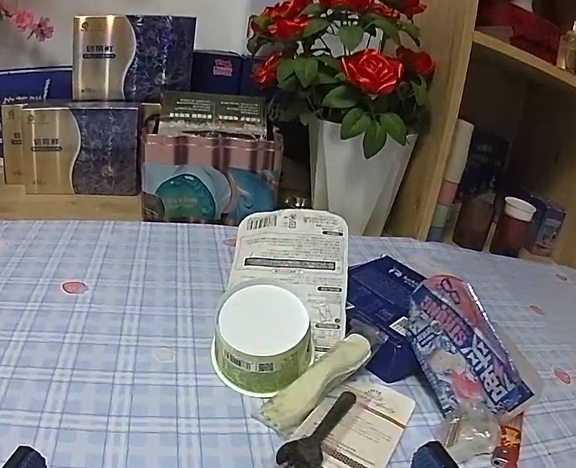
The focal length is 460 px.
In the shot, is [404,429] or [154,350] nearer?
[404,429]

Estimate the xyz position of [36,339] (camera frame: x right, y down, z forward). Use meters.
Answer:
(-0.223, 0.088, 0.355)

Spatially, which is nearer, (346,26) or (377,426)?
(377,426)

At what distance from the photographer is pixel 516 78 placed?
3.250 ft

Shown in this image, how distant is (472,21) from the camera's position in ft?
1.965

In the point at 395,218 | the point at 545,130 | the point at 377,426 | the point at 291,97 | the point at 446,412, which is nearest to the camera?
the point at 377,426

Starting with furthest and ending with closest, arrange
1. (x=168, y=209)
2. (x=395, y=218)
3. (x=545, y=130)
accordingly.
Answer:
(x=545, y=130) > (x=395, y=218) > (x=168, y=209)

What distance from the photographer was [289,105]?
707 mm

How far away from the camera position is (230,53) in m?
0.850

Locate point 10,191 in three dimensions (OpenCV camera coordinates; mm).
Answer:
(-514, -99, 753)

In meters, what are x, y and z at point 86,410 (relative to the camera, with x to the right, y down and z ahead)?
(-0.147, 0.127, 0.294)

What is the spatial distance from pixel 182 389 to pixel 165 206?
0.365 meters

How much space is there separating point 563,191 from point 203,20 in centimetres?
84.5

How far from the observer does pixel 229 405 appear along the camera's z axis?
13.02 inches

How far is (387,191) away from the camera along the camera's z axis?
2.381 ft

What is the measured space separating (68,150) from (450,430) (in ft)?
2.373

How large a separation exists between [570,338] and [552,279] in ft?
0.729

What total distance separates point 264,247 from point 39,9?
795mm

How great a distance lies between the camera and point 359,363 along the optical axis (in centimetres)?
37.0

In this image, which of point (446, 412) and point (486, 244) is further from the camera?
point (486, 244)

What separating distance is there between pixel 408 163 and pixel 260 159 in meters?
0.275

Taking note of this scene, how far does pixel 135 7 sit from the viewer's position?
839mm

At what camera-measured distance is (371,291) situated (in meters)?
0.464
